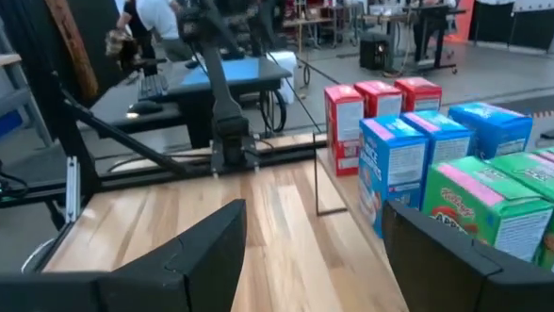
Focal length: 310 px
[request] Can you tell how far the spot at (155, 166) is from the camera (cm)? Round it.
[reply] 85 cm.
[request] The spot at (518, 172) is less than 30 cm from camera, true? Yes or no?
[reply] Yes.
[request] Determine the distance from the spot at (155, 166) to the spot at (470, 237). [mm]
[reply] 866 mm.
